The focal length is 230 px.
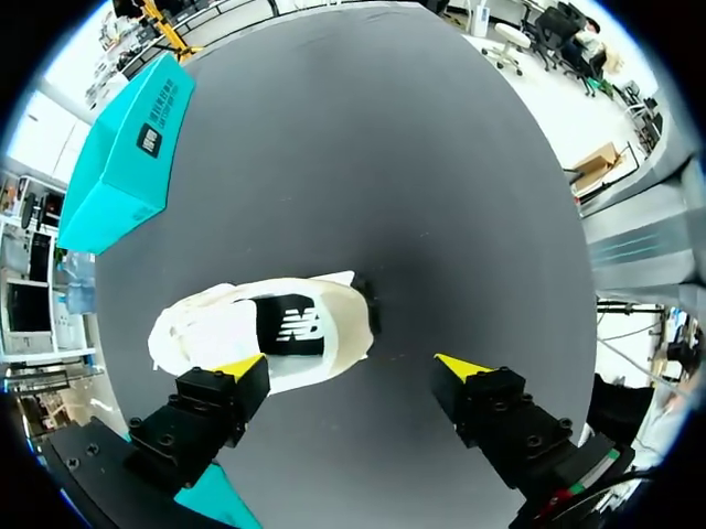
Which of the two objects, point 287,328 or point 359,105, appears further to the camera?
point 359,105

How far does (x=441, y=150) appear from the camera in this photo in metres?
0.260

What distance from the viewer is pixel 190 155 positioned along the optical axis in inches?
11.39

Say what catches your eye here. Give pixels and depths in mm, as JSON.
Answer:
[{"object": "shoe", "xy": [265, 336], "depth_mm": 210}]

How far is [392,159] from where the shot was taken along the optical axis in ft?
0.859

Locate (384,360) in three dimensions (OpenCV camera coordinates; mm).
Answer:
(36, 98, 238)

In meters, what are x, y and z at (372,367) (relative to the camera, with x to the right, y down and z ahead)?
(0.023, 0.106, 0.238)

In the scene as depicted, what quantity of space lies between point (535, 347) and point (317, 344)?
277 mm

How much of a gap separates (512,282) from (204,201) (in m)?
0.423

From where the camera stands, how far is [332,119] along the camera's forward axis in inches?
10.83

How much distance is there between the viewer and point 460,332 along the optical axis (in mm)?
235

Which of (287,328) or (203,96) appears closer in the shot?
(287,328)

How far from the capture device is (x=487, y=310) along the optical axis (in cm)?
23.5

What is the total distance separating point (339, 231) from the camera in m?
0.256

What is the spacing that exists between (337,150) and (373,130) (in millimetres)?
58

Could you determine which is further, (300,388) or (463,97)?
(463,97)

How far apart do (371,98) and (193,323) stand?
0.365m

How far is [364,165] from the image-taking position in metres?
0.263
